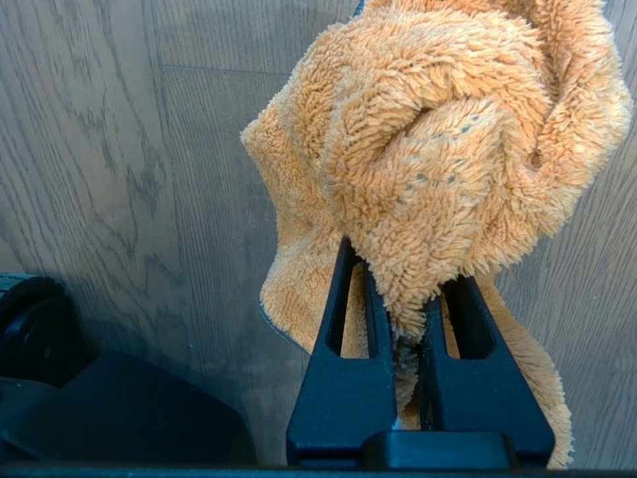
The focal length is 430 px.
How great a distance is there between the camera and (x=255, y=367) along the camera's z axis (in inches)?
20.79

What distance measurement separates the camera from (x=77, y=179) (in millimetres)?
448

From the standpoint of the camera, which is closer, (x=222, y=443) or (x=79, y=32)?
(x=79, y=32)

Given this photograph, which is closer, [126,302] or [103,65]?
[103,65]

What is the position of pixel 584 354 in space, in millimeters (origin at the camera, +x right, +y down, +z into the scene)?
(311, 135, 469)

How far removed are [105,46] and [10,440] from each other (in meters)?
0.312

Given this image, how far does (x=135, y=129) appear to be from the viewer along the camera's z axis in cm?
41.9

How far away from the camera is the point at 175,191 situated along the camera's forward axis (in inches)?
17.34

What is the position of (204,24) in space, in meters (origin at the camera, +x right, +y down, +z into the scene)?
(-0.094, -0.180, 0.371)

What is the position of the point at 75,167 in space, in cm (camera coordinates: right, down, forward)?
(-23.6, -7.0, 44.3)

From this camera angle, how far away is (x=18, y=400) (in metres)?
0.326

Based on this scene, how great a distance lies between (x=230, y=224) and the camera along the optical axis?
44.9cm

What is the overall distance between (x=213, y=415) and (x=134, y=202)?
0.864 feet

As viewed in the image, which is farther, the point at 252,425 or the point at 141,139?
the point at 252,425

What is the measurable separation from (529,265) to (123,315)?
455mm

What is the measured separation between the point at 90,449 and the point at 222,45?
33.9 cm

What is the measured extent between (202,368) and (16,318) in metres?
0.197

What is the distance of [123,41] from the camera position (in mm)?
386

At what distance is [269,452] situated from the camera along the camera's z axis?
593mm

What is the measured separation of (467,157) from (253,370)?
0.490 metres

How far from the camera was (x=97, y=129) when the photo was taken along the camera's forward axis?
0.423 meters
